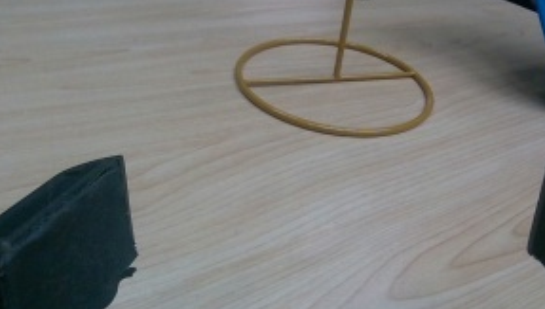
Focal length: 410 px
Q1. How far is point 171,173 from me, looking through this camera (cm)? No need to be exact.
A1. 23 cm

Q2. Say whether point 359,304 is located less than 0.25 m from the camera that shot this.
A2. yes

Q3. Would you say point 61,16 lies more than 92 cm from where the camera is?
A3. no

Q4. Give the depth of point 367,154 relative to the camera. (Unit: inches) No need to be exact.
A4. 10 in

